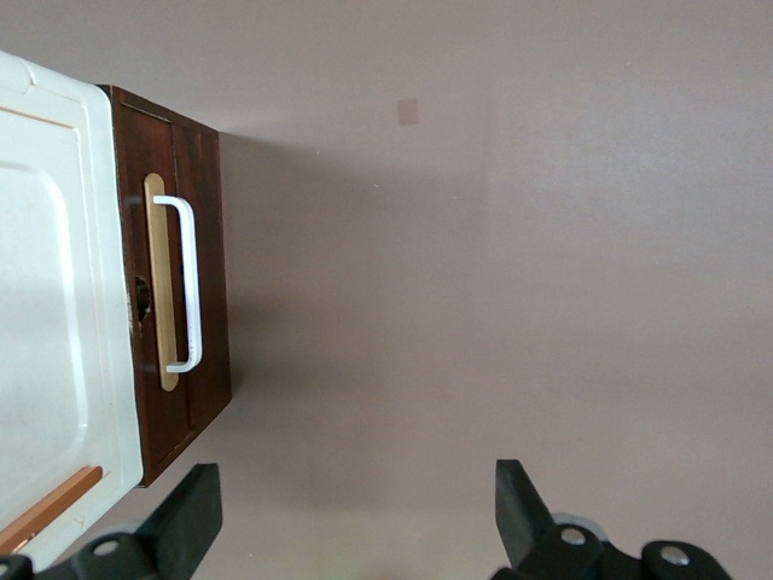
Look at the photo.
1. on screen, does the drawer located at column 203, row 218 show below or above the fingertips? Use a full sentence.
In the shot, the drawer located at column 203, row 218 is above the fingertips.
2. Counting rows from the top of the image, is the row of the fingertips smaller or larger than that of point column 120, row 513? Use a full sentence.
The row number is smaller for the fingertips.
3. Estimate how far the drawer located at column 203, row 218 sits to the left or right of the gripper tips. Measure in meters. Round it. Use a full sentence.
Compared with the fingertips, the drawer located at column 203, row 218 sits off to the side by 0.20 m to the left.
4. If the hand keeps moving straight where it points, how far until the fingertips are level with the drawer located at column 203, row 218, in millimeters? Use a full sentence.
The along-axis distance from the fingertips to the drawer located at column 203, row 218 works out to 382 mm.
